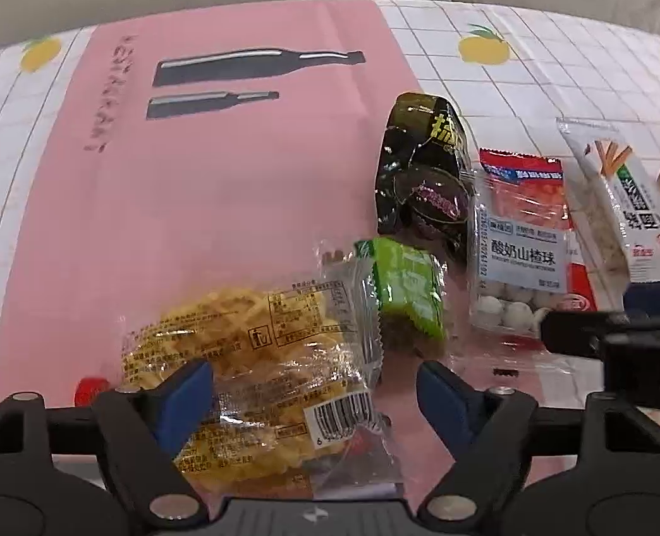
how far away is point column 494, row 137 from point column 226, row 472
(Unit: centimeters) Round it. They're about 28 centimeters apart.
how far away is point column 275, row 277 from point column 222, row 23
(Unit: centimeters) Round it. They're about 28 centimeters apart.
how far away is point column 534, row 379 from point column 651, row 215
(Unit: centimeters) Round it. They're about 14 centimeters apart.
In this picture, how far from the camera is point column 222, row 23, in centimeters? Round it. Estimated at 39 centimeters.
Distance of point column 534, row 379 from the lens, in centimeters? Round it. 22 centimeters or so.
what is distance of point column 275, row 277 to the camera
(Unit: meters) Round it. Roughly 0.25 meters from the viewpoint.
